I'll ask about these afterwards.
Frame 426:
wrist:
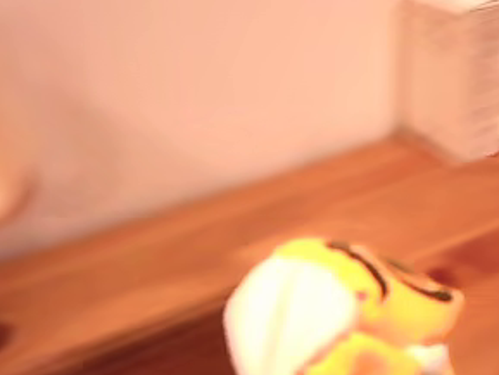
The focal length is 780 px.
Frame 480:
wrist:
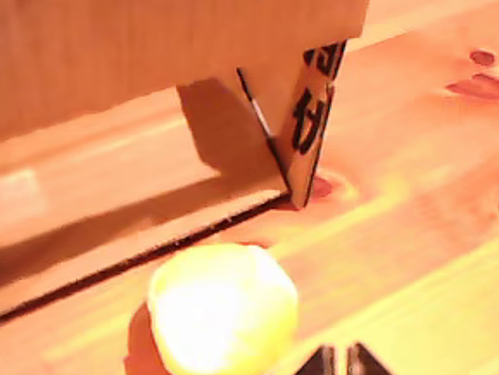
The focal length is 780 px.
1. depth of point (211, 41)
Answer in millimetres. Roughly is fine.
241 mm
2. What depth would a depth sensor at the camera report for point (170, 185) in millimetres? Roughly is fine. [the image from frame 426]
682 mm
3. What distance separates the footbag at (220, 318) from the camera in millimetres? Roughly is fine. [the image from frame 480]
279 mm
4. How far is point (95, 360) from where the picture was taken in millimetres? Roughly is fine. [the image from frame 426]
281 mm
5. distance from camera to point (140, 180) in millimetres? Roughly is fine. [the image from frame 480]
337 mm
